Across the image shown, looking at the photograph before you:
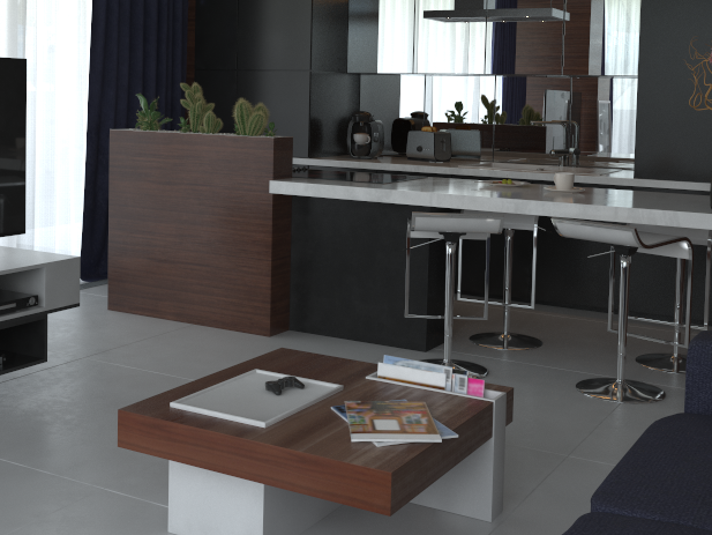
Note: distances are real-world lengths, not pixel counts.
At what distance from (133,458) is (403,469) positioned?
1256 mm

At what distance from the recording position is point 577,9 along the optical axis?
19.8 ft

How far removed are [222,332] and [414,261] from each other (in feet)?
3.39

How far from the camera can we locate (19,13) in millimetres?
5540

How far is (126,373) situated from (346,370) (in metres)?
1.46

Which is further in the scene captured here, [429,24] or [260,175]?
[429,24]

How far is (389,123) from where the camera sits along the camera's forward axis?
6.94 metres

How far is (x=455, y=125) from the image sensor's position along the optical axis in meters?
6.72

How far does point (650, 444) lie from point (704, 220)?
4.86 ft

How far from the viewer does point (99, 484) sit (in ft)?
10.2

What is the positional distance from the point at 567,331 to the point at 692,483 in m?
2.90

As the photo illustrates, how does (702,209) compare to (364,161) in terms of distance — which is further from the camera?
(364,161)

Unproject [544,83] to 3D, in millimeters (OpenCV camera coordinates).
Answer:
(1188, -1157, 6393)

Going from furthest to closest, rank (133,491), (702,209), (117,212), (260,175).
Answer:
(117,212) → (260,175) → (702,209) → (133,491)

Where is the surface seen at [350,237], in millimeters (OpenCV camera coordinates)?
(-28, -145, 4896)

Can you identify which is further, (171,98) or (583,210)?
(171,98)

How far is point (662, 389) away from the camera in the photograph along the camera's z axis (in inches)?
170

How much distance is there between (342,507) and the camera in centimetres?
301

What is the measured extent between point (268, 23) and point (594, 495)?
15.6 ft

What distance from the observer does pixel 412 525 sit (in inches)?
115

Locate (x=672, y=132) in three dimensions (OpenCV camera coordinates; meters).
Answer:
(1.68, -0.72, 5.42)

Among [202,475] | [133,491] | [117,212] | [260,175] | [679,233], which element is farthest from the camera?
[117,212]

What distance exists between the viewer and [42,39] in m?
5.78
